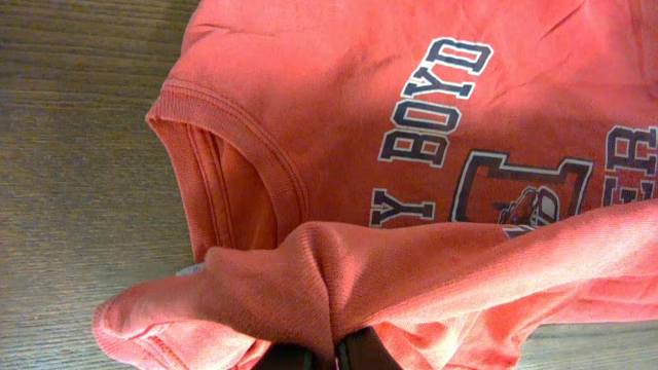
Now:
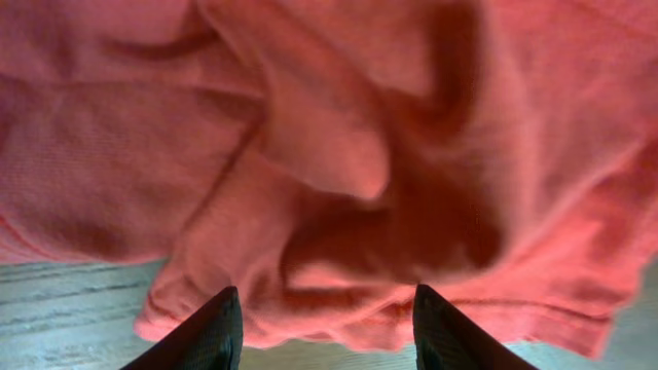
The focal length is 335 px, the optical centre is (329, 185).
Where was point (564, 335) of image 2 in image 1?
out of view
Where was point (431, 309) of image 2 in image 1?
on the gripper
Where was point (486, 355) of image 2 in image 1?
on the gripper
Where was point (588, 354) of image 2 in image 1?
out of view
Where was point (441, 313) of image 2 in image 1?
on the gripper
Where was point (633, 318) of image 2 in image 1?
out of view
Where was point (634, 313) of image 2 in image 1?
out of view
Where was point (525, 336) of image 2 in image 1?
out of view
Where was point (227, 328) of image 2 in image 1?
on the gripper
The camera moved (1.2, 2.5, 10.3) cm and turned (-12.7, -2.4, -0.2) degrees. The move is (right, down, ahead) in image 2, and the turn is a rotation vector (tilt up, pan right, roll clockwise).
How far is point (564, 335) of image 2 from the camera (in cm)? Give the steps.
Match in image 1: out of view, so can't triangulate
Estimated depth: about 16.0 cm
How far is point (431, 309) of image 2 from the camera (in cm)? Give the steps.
Match in image 1: it moves with the camera, so can't triangulate
Estimated depth: about 8.0 cm
